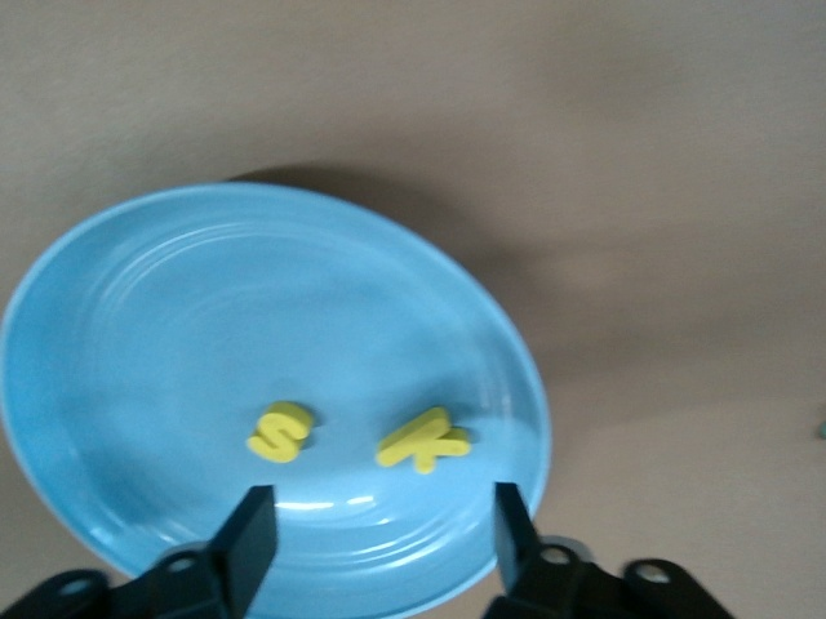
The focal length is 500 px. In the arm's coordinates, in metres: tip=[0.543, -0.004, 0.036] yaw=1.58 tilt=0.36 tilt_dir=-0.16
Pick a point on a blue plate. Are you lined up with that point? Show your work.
Blue plate: at (196, 306)
Spot straight below the gripper: (395, 439)
Error right in the image ≈ -0.070 m
Error up in the image ≈ 0.055 m
Image right, in the arm's axes = (cos(yaw), sin(yaw)) = (cos(1.58), sin(1.58)) = (-0.009, 1.000)
Image up, in the arm's axes = (-sin(yaw), cos(yaw)) = (-1.000, -0.009)
Move = error right × image right + error up × image up = -0.070 × (-0.009, 1.000) + 0.055 × (-1.000, -0.009) = (-0.054, -0.070) m
Target = tip + move = (0.543, -0.004) + (-0.054, -0.070) = (0.489, -0.074) m
Distance to move = √((-0.054)² + (-0.070)²) = 0.088 m
Lined up (within 0.02 m)? 0.088 ≥ 0.02, so no
